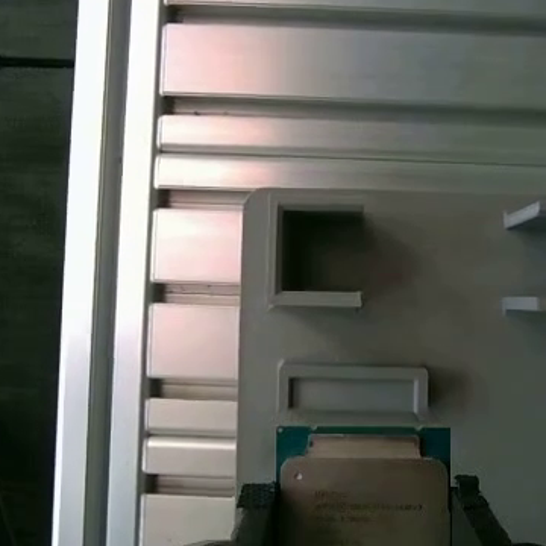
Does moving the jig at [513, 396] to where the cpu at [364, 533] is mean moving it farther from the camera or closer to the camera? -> closer
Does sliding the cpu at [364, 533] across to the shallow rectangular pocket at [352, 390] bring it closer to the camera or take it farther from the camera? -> farther
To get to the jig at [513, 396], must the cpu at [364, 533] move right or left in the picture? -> right
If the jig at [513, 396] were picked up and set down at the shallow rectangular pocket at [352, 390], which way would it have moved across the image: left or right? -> left
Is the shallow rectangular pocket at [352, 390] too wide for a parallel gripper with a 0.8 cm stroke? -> yes
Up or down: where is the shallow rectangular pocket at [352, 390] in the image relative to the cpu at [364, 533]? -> up
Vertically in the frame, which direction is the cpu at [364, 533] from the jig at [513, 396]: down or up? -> down
